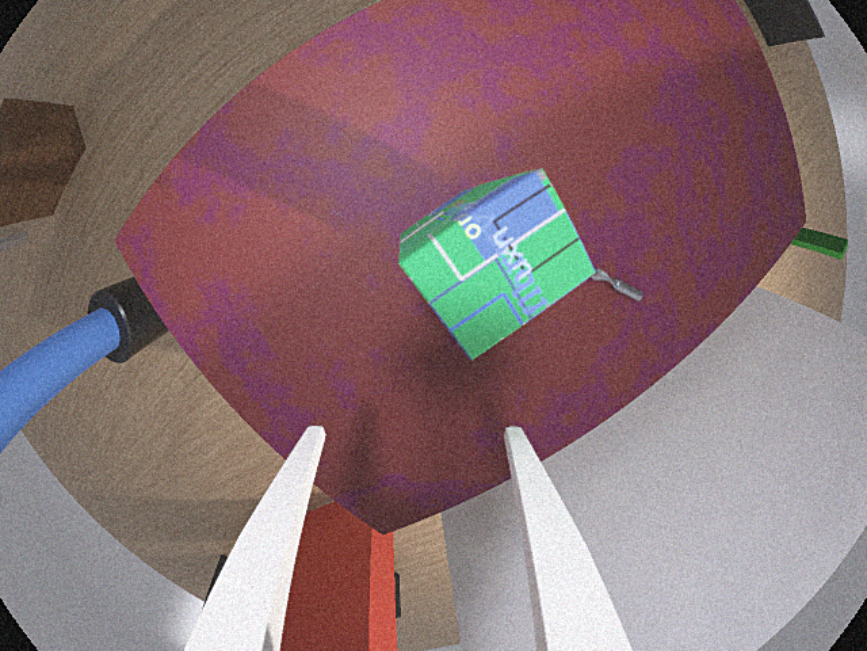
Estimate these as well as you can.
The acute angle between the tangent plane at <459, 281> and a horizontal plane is 0 deg.
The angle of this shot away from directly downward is 21 deg.
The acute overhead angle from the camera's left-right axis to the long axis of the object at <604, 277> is 19 deg.
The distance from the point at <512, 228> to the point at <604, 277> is 212 mm.
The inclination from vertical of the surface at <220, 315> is 90 deg.
